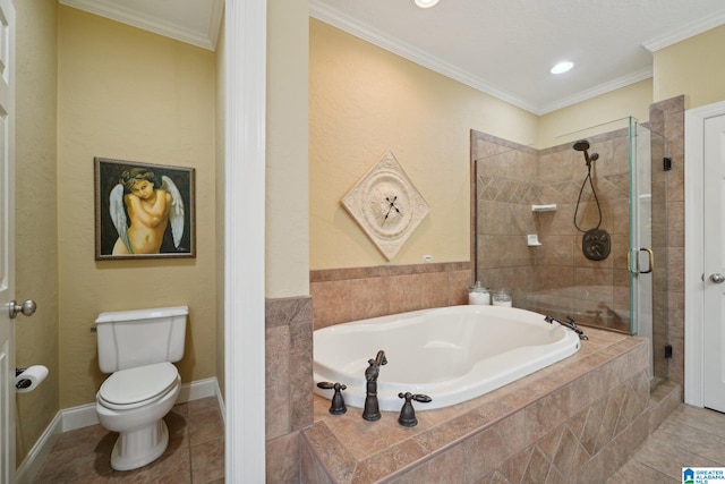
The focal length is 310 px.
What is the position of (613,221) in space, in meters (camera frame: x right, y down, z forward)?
(2.07, -0.17, 2.52)

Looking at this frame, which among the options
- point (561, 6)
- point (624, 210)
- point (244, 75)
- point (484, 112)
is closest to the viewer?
point (244, 75)

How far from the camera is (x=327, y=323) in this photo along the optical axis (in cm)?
205

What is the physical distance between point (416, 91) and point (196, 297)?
7.75ft

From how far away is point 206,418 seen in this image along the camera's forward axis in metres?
2.04

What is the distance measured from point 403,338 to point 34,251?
2.14 metres

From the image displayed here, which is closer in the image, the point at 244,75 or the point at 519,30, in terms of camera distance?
the point at 244,75

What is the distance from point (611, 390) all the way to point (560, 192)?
184 centimetres

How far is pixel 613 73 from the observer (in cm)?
277

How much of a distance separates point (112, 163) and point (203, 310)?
1144 mm

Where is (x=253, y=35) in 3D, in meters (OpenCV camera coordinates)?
(-0.35, -0.66, 0.98)

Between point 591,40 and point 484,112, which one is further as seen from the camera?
point 484,112

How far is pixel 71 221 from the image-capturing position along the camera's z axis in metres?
1.88

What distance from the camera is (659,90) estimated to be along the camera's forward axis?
7.74 feet

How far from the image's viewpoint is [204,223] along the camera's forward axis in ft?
7.53

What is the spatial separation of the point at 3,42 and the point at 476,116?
9.92 ft

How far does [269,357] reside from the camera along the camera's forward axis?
3.36 ft

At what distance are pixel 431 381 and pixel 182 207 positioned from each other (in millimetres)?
2134

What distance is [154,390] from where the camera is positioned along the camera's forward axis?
1.62m

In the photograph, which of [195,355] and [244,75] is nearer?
[244,75]

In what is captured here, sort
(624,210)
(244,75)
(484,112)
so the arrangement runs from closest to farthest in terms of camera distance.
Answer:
(244,75) < (624,210) < (484,112)

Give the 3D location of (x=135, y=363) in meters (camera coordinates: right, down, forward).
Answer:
(-1.44, 0.77, 1.94)

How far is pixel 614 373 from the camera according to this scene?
1.65m
